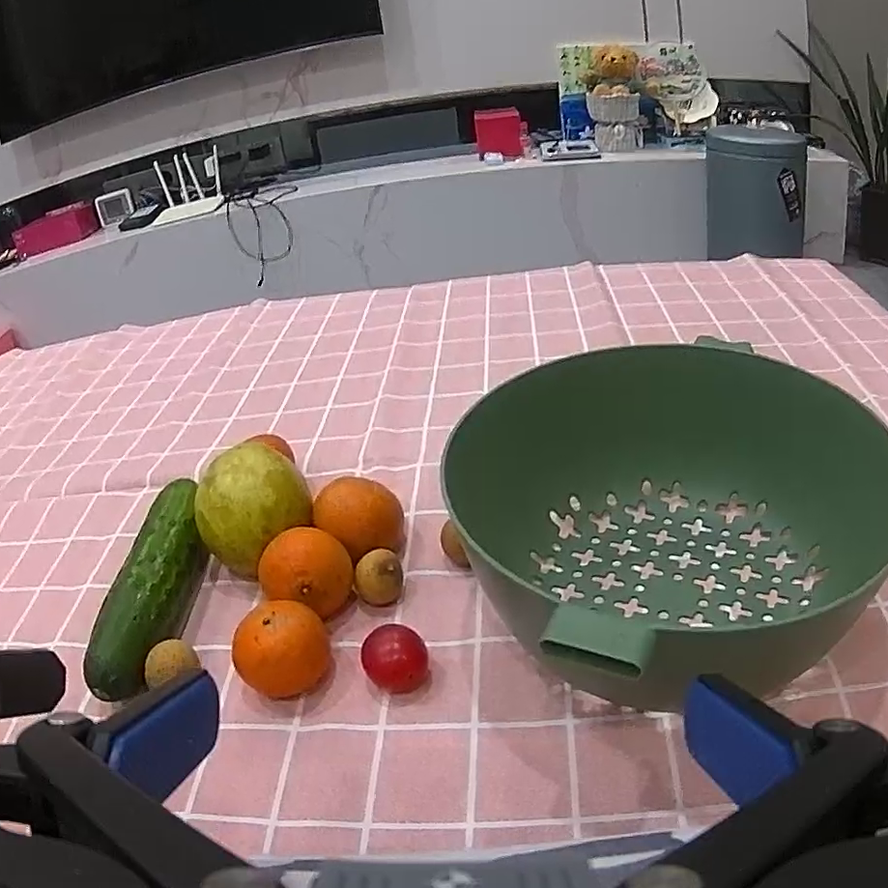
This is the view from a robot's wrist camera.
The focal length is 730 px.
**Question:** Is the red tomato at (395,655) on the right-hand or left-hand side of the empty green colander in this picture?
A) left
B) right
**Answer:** A

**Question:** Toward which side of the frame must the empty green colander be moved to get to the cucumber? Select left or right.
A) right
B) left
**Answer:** B

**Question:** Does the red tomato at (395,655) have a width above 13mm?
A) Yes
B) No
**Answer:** A

